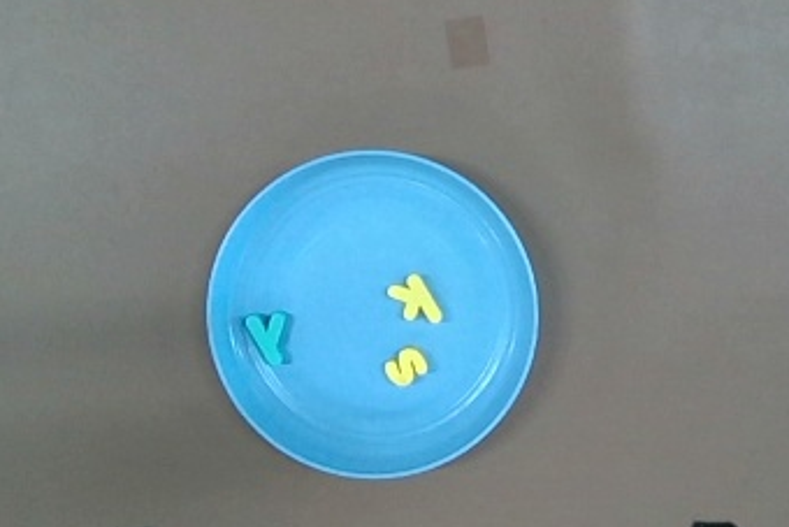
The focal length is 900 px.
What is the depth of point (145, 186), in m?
0.557
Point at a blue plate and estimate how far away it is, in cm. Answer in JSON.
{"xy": [346, 226], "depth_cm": 55.2}
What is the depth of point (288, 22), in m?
0.552
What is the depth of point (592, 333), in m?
0.561
